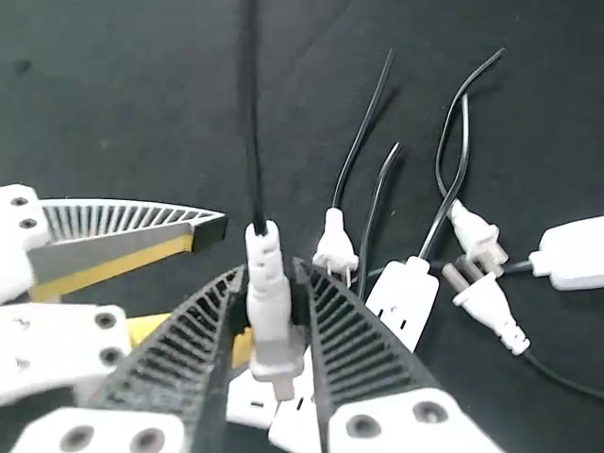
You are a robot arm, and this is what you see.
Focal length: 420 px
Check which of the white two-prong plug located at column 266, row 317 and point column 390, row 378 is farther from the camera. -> the white two-prong plug located at column 266, row 317
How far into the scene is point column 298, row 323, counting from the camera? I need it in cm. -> approx. 12 cm
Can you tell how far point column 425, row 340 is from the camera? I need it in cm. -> approx. 22 cm
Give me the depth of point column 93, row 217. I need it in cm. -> approx. 15 cm
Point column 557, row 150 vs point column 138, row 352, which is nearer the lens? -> point column 138, row 352
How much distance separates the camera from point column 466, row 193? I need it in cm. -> approx. 27 cm
